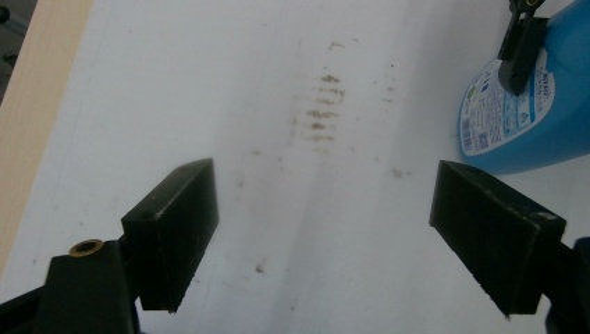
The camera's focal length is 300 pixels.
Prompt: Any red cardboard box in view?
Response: no

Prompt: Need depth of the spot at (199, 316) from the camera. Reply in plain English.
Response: Along the camera's viewing axis, the spot at (199, 316) is 26.2 cm out.

